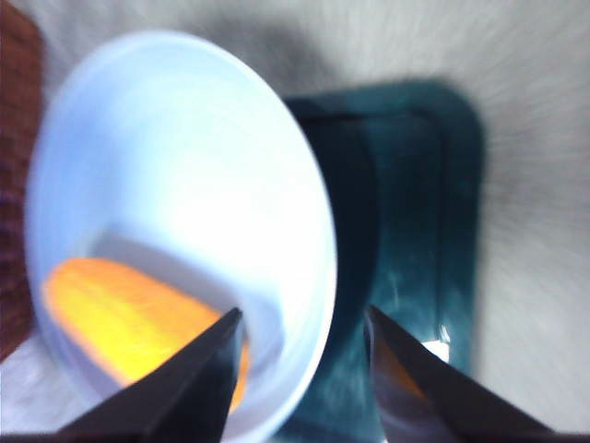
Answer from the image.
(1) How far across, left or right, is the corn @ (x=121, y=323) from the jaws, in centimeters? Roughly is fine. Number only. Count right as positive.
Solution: -8
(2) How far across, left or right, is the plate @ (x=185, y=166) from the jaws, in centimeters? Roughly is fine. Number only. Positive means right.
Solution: -6
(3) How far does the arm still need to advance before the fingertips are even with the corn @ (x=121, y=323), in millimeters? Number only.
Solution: 57
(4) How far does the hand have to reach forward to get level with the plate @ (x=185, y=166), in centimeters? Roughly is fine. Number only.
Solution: 11
